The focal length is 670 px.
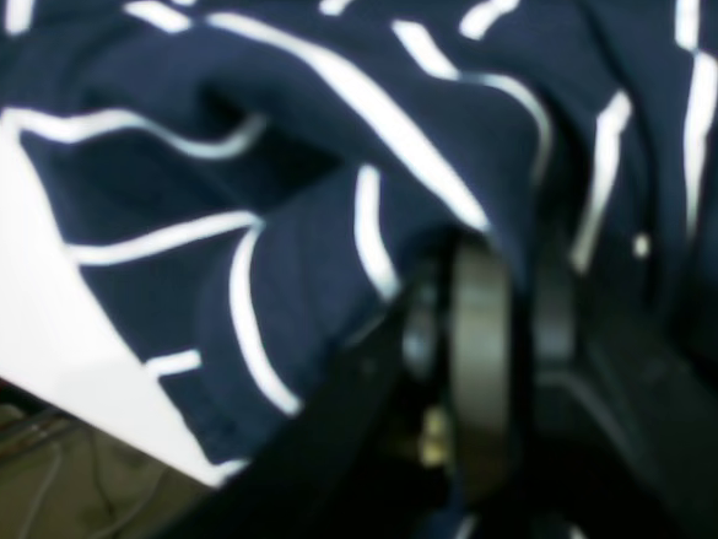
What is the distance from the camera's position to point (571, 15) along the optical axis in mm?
125

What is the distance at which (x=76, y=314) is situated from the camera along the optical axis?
0.186 meters

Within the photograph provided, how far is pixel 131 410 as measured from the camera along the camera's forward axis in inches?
7.37

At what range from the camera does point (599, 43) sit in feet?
0.410

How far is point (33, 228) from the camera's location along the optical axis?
7.29 inches

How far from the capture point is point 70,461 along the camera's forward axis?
3.601ft

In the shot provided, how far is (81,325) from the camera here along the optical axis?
0.187m
